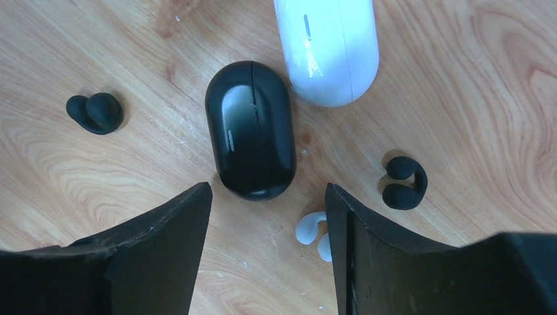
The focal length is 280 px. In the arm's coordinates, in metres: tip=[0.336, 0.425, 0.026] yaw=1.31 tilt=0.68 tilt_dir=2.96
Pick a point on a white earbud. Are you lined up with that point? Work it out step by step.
White earbud: at (306, 228)
Spot straight below the gripper: (264, 189)
Offset right in the picture ≈ 0.022 m
Offset up in the picture ≈ -0.021 m
Picture right, in the arm's axes = (cos(yaw), sin(yaw)) = (cos(1.31), sin(1.31)) = (0.258, 0.966)
Picture up, in the arm's axes = (-sin(yaw), cos(yaw)) = (-0.966, 0.258)
Move = offset right * picture right + offset up * picture up = 0.022 * (0.258, 0.966) + (-0.021) * (-0.966, 0.258) = (0.026, 0.016) m
New position = tip + move = (0.336, 0.425) + (0.026, 0.016) = (0.362, 0.441) m
Distance to move = sqrt(0.026^2 + 0.016^2) = 0.031 m
Lined up (within 0.02 m)? 0.031 >= 0.02, so no
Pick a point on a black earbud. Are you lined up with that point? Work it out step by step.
Black earbud: at (402, 197)
Spot straight below the gripper: (264, 189)
Offset right in the picture ≈ 0.070 m
Offset up in the picture ≈ -0.001 m
Picture right, in the arm's axes = (cos(yaw), sin(yaw)) = (cos(1.31), sin(1.31)) = (0.258, 0.966)
Picture up, in the arm's axes = (-sin(yaw), cos(yaw)) = (-0.966, 0.258)
Move = offset right * picture right + offset up * picture up = 0.070 * (0.258, 0.966) + (-0.001) * (-0.966, 0.258) = (0.019, 0.067) m
New position = tip + move = (0.336, 0.425) + (0.019, 0.067) = (0.355, 0.492) m
Distance to move = sqrt(0.019^2 + 0.067^2) = 0.070 m
Lined up (within 0.02 m)? 0.070 >= 0.02, so no
